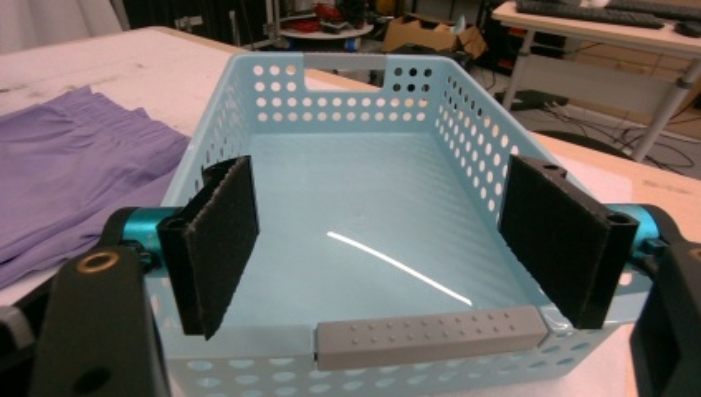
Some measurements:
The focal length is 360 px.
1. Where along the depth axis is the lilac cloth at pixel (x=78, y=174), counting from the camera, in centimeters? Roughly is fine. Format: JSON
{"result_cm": 28}
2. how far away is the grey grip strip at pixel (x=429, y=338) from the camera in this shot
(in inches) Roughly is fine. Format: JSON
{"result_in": 5}
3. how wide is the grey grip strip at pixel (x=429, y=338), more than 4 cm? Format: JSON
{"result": false}
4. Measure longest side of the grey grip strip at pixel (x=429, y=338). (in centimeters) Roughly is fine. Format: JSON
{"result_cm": 9}
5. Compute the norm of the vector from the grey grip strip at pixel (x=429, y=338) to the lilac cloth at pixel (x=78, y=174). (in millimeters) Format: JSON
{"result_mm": 294}
